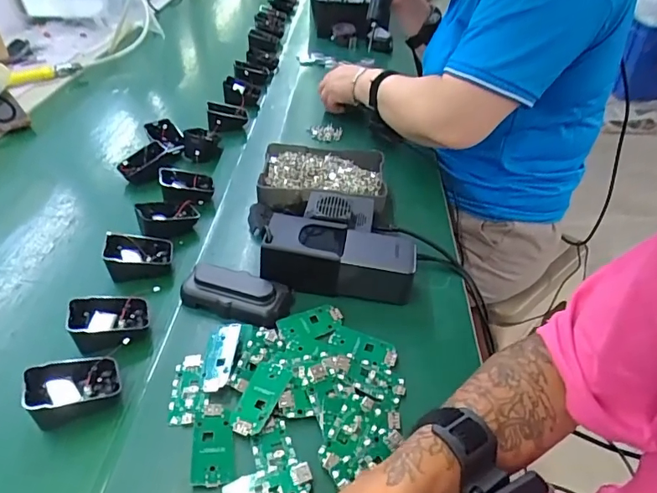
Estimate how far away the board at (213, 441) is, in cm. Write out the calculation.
Endpoints: (212, 403), (212, 487)
Physical span ~ 6.5 cm
Apparent span = 487 - 403 = 84 px
Focal length ~ 480 px
Depth = focal length * physical span / apparent span = 480 * 6.5 / 84 = 37.1 cm
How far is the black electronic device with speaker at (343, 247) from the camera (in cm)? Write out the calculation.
Endpoints: (249, 230), (416, 251)
Physical span ~ 18.6 cm
Apparent span = sqrt((416 - 249)**2 + (251 - 230)**2) = 168 px
Depth = focal length * physical span / apparent span = 480 * 18.6 / 168 = 53.1 cm
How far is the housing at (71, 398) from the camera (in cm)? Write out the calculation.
Endpoints: (21, 403), (120, 379)
Physical span ~ 8.4 cm
Apparent span = sqrt((120 - 21)**2 + (403 - 379)**2) = 102 px
Depth = focal length * physical span / apparent span = 480 * 8.4 / 102 = 39.5 cm
